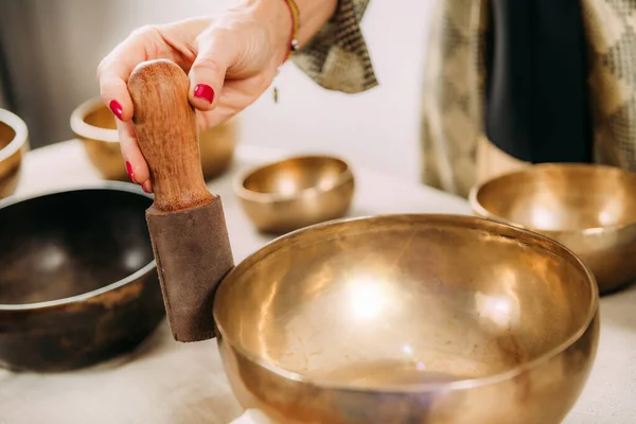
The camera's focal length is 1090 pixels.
max dimension of the brown leather striker:
0.19 meters
the mallet wooden handle width estimate:
0.04 meters
the mallet wooden handle major axis length:
0.10 meters
the mallet wooden handle camera depth:
0.72 meters
the brown leather striker depth value:
0.73 meters
the gold singing bowl at <109, 151> longest visible dimension:
0.17 meters
width across the brown leather striker:
0.05 meters
distance from the mallet wooden handle at <168, 135> to the gold singing bowl at <109, 151>:
0.43 meters
